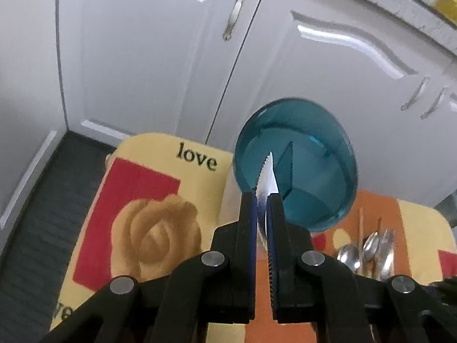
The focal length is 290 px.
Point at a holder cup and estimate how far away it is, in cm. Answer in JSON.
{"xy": [296, 165], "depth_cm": 29.5}
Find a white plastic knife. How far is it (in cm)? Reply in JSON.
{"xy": [267, 177], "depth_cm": 14.2}
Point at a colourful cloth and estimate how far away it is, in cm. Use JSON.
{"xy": [150, 221], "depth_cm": 29.4}
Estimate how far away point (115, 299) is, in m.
0.059
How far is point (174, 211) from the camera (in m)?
0.313
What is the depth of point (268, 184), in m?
0.136
